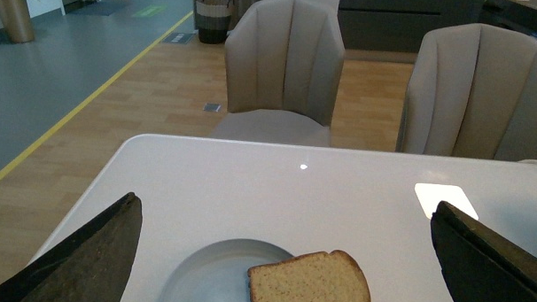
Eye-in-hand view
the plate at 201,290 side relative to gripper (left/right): Left.
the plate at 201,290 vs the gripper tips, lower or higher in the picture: Lower.
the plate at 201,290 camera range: 0.47m.
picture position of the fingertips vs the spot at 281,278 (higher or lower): Higher.
